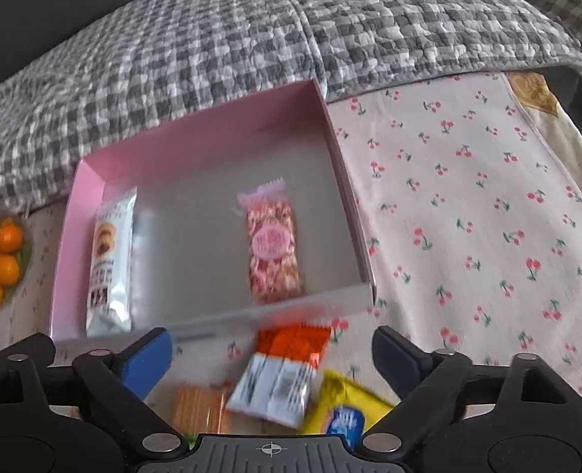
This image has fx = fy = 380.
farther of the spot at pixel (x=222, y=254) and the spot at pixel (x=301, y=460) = The spot at pixel (x=222, y=254)
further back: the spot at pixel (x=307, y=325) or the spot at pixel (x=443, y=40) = The spot at pixel (x=443, y=40)
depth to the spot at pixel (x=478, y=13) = 32.6 centimetres
